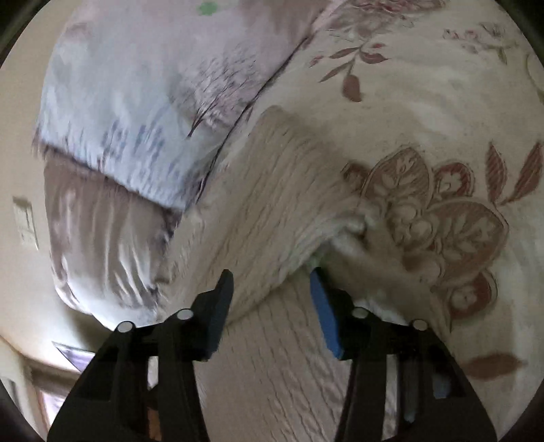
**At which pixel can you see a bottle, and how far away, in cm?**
not in this picture

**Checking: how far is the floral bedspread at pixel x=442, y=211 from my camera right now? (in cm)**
8.9

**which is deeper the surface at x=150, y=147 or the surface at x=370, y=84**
surface at x=150, y=147

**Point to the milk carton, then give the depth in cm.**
no milk carton visible

